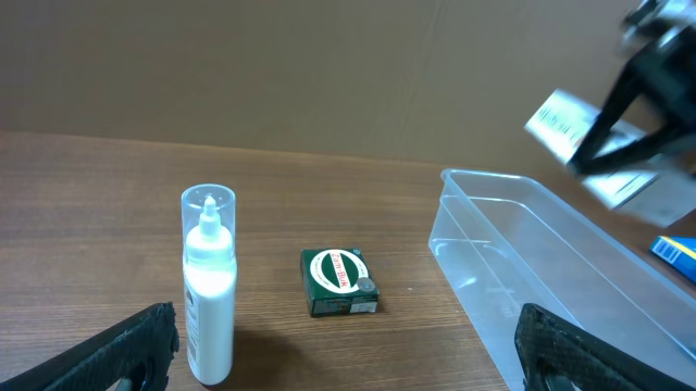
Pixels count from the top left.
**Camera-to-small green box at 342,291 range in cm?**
31.6 centimeters

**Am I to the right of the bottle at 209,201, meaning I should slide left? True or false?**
true

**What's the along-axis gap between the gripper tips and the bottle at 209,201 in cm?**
11.0 centimeters

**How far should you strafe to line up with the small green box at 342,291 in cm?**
left: 0.7 centimeters

